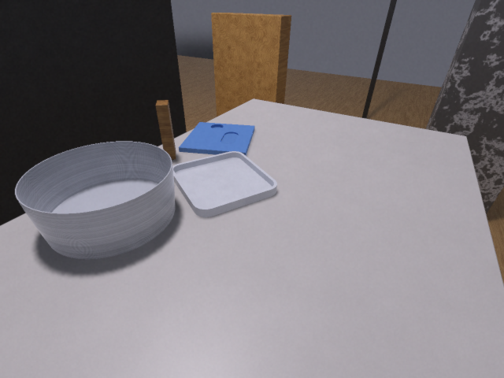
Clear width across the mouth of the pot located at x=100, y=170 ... 177mm
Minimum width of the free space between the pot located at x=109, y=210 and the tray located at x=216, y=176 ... 15mm
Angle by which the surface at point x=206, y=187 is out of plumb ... 90 deg
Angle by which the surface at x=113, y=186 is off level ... 0 deg
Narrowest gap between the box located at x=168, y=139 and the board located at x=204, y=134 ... 8mm
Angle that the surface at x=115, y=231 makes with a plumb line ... 4 deg
